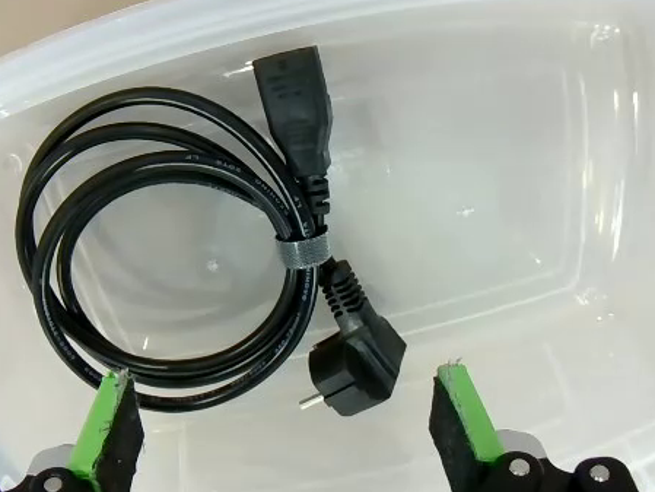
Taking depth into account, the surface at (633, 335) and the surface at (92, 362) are 10.7 in apart.
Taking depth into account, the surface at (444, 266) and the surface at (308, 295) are 3.0 in apart.
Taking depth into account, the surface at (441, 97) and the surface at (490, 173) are 1.7 in apart.
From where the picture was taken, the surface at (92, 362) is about 9.3 in away.
